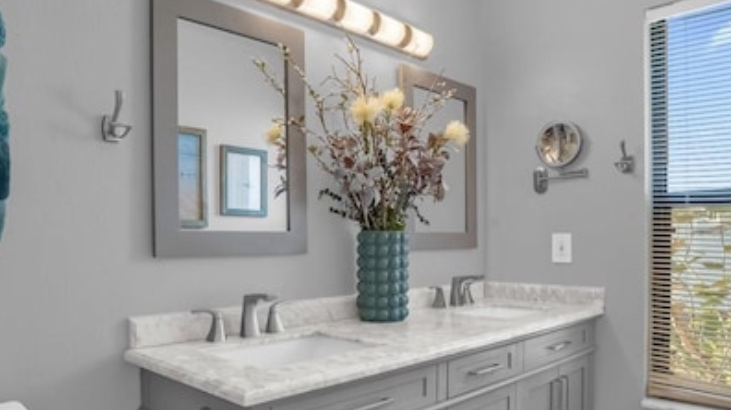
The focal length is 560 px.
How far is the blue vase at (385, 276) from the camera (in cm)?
201.2
